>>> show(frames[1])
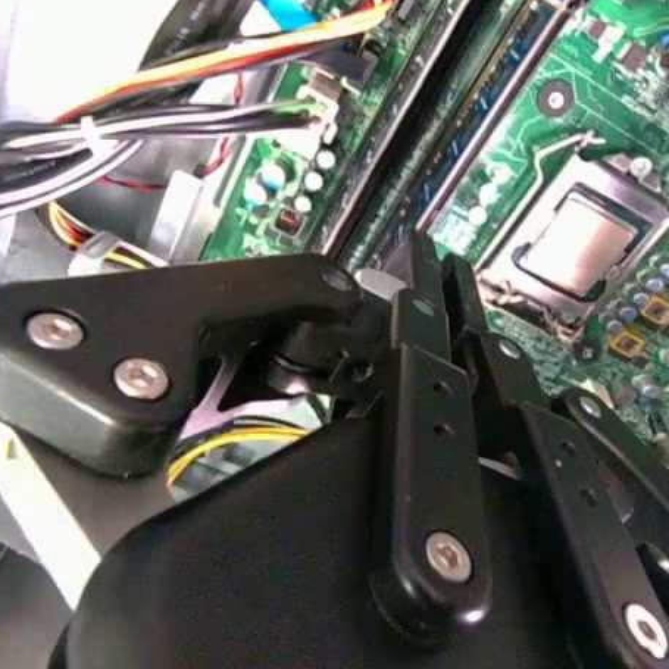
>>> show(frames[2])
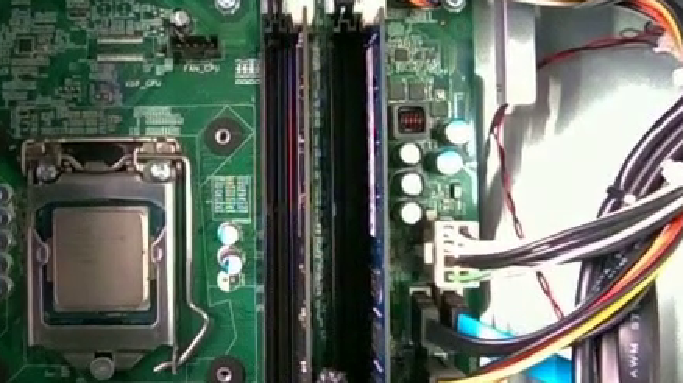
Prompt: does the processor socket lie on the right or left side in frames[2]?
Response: left

